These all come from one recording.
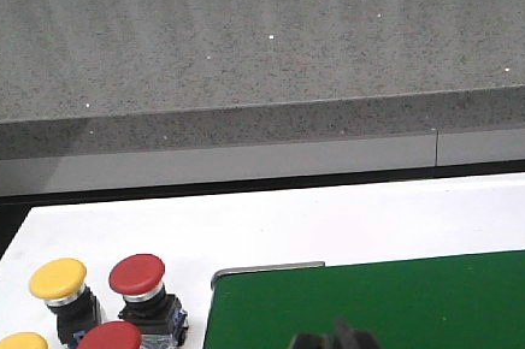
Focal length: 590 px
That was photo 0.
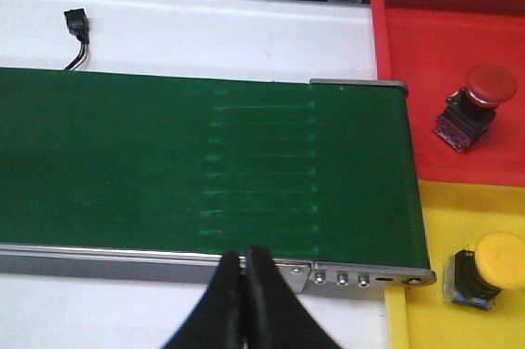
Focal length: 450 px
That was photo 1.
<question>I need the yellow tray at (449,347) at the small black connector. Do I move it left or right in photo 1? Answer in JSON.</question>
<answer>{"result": "left"}</answer>
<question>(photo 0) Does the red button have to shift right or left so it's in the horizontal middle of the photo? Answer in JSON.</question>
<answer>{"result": "right"}</answer>
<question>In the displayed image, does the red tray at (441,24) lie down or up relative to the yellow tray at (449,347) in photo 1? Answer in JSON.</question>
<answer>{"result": "up"}</answer>
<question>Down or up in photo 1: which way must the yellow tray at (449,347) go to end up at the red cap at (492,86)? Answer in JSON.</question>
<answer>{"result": "up"}</answer>
